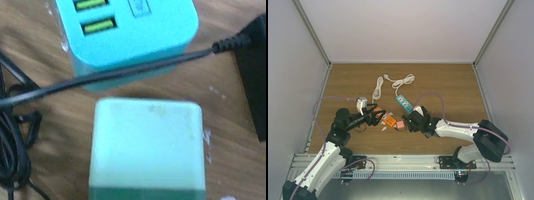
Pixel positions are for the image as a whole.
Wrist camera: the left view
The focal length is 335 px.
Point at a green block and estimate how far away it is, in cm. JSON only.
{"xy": [147, 162], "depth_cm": 11.5}
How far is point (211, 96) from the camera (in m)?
0.150
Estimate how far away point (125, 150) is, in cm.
11.6
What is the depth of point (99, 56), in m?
0.116
